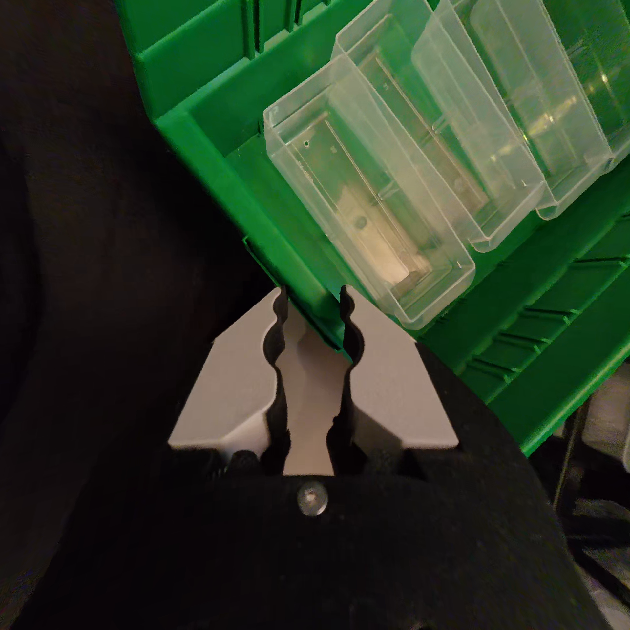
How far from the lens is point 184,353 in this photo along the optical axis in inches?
6.96

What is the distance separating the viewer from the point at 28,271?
145mm

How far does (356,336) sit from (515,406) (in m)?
0.09

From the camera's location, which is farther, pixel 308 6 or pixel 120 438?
pixel 308 6

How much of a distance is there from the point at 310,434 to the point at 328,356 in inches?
2.39

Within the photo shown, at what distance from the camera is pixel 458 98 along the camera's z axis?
162mm

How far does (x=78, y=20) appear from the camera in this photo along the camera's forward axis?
147 mm

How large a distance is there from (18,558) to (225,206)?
25.4 cm

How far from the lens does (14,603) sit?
17.0 cm

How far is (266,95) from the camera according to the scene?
0.474 feet

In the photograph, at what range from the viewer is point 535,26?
15.3 cm

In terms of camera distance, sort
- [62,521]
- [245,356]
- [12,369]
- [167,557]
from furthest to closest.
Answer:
[62,521] > [12,369] > [245,356] > [167,557]

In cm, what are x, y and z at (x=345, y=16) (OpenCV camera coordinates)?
(1.5, -15.2, 13.4)

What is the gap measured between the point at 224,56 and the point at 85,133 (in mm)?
98

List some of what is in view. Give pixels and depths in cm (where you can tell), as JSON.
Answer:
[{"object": "pale drawer", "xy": [610, 426], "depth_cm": 14.7}, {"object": "green bin", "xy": [218, 136]}]

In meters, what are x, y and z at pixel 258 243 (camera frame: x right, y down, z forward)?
(-0.028, -0.035, 0.130)

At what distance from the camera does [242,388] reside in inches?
2.99

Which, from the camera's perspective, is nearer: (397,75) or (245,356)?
(245,356)
